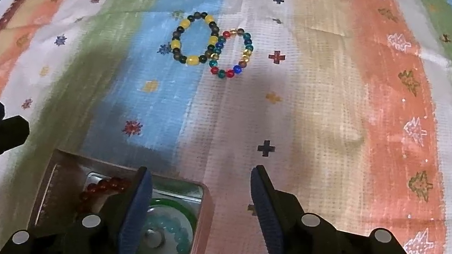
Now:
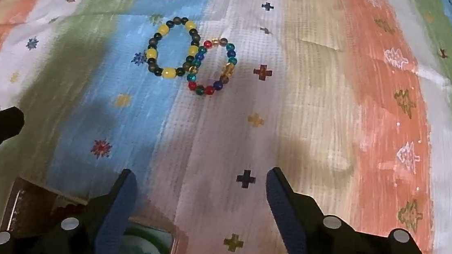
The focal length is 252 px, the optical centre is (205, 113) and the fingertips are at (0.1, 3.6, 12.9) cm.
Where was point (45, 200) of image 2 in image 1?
[79, 176]
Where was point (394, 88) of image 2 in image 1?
[398, 69]
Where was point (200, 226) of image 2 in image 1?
[225, 193]
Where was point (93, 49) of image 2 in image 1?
[119, 43]
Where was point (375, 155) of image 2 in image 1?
[383, 129]
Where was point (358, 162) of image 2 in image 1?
[368, 134]
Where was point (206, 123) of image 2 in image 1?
[228, 102]
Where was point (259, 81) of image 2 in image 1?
[274, 65]
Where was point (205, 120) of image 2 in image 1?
[227, 99]
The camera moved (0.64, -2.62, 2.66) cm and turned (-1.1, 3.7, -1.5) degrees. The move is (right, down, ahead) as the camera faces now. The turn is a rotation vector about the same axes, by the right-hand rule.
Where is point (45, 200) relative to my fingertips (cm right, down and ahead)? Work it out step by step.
Match in image 1: (79, 176)
Lens distortion: too large to triangulate
Depth ~ 19.1 cm
Right of the camera ~ -15.0 cm
Down from the camera ~ 8.2 cm
Offset = (right, down, depth) - fingertips = (-15.0, 8.2, 19.1) - (0.1, 3.6, 12.9) = (-15.1, 4.6, 6.2) cm
If I closed now, would that point be between the fingertips? no
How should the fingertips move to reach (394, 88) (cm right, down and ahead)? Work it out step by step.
Match in image 1: (398, 69)
Lens distortion: too large to triangulate
Depth ~ 24.4 cm
Right of the camera ~ 23.3 cm
Down from the camera ~ -3.1 cm
Offset = (right, down, depth) - fingertips = (23.3, -3.1, 24.4) - (0.1, 3.6, 12.9) = (23.2, -6.7, 11.5) cm
If I closed now, would that point be between the fingertips? no
